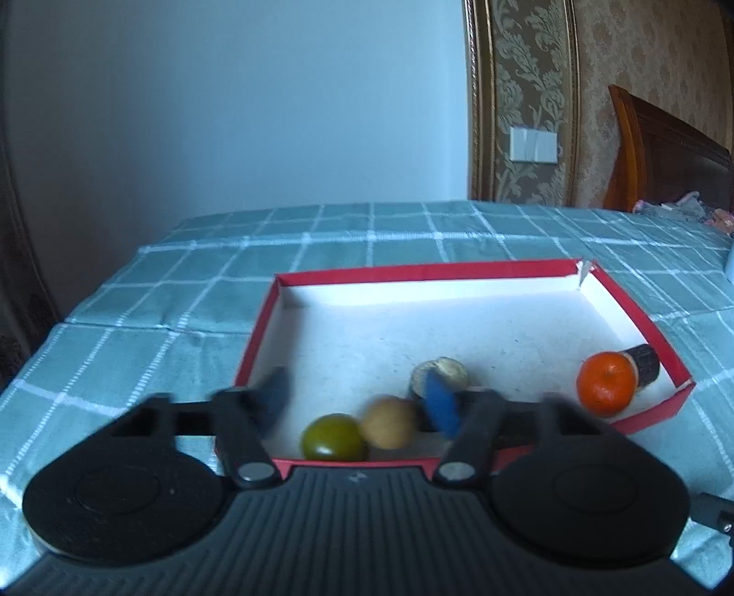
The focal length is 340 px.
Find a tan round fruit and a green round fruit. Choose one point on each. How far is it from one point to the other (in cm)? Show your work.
Tan round fruit: pixel (388, 422), depth ~ 16.7 cm
Green round fruit: pixel (332, 437), depth ~ 16.0 cm
Gap in the image plane ~ 2.9 cm
Depth gap = 16.7 - 16.0 = 0.7 cm
Total distance = sqrt(gap in the image plane**2 + depth gap**2) = sqrt(2.9**2 + 0.7**2) = 3.0 cm
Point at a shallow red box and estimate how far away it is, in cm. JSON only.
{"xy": [413, 272], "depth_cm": 30.8}
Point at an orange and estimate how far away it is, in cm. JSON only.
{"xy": [607, 383], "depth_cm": 16.9}
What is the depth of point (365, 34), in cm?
63.6
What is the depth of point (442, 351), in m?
0.25
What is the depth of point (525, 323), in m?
0.27
